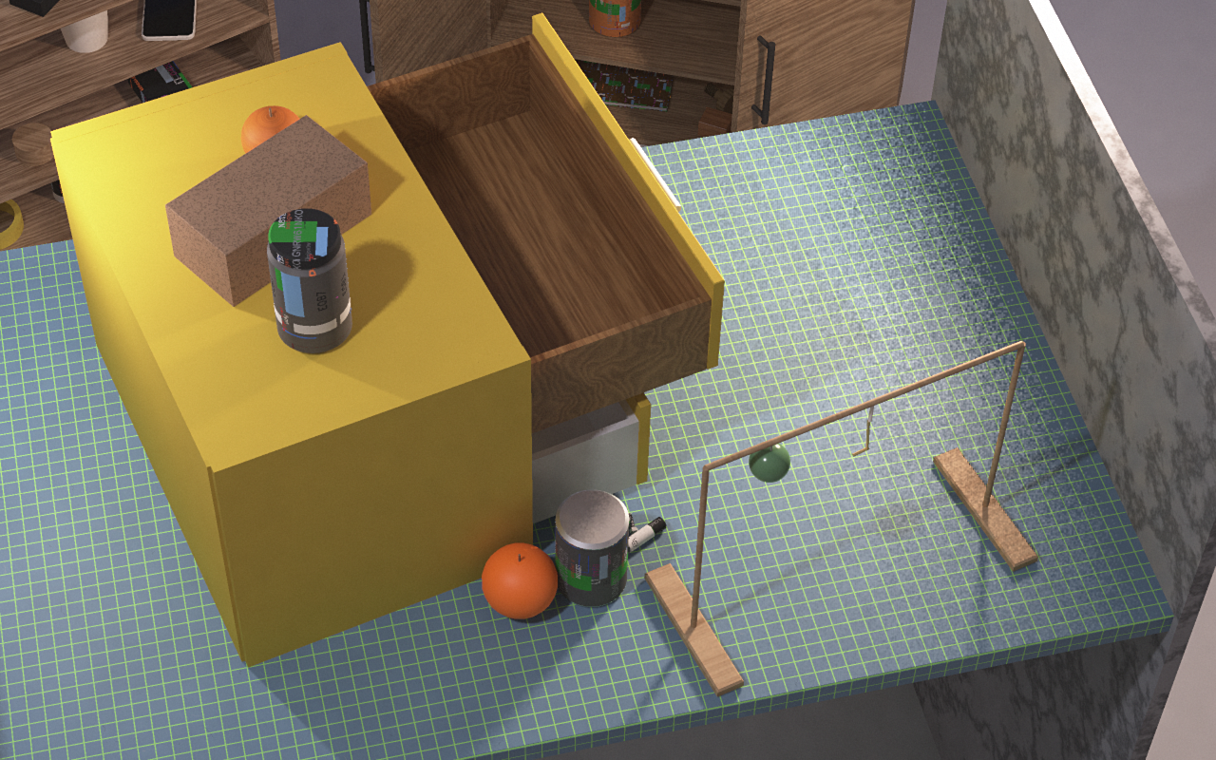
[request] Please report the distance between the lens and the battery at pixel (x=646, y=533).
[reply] Somewhere near 2.57 metres.
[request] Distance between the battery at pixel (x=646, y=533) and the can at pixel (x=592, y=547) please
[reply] It comes to 0.14 metres.
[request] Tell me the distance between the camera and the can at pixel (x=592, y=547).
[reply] 2.44 metres or so.
